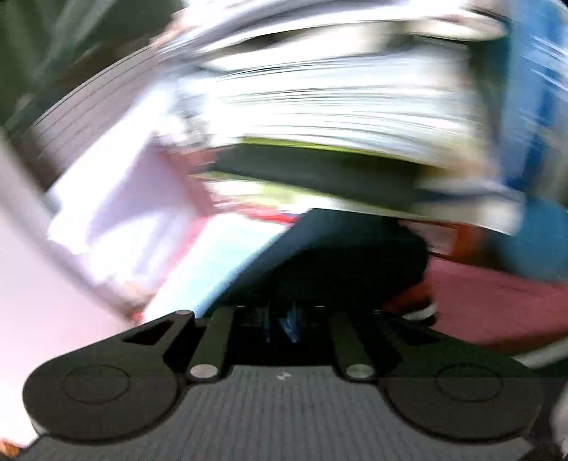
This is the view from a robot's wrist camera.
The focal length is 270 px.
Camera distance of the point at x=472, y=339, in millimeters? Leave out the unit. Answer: 189
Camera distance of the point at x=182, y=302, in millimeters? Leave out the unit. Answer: 295
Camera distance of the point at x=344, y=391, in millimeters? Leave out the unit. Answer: 53
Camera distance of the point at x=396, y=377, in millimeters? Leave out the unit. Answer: 55
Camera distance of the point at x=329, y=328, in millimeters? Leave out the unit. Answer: 83
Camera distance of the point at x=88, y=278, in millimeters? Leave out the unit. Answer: 239
